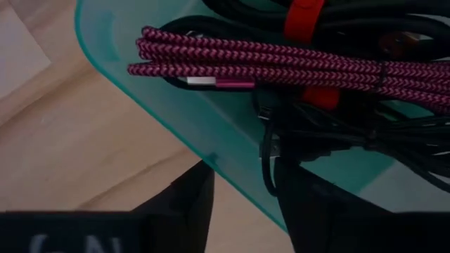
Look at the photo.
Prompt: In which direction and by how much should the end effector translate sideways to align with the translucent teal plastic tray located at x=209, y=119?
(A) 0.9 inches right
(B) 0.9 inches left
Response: B

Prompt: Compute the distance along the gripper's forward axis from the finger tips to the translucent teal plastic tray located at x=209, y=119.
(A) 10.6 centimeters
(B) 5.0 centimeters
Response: B

